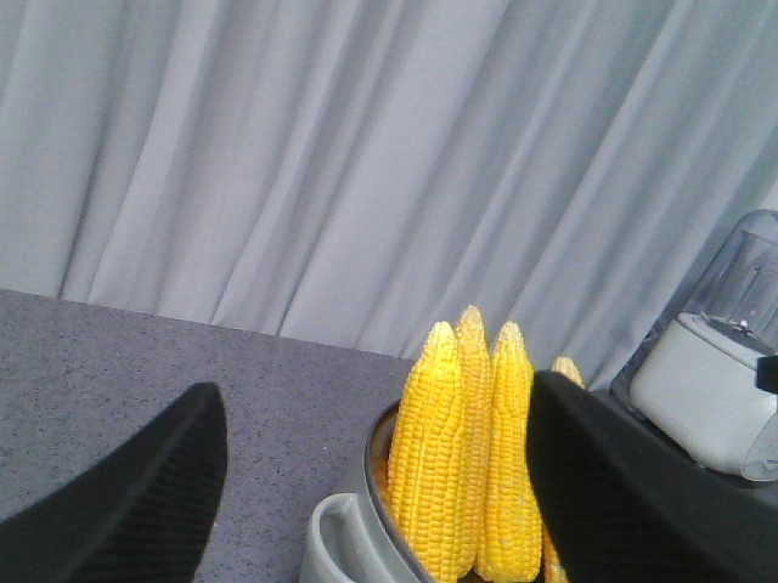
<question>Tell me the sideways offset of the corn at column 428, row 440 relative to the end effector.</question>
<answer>3.5 centimeters to the right</answer>
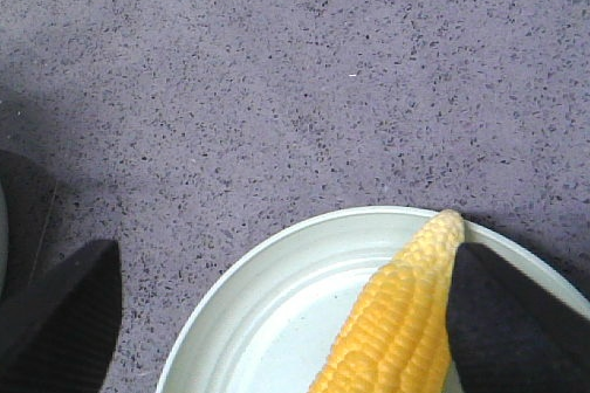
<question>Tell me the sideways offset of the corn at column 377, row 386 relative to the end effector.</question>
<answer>3.1 centimeters to the right</answer>
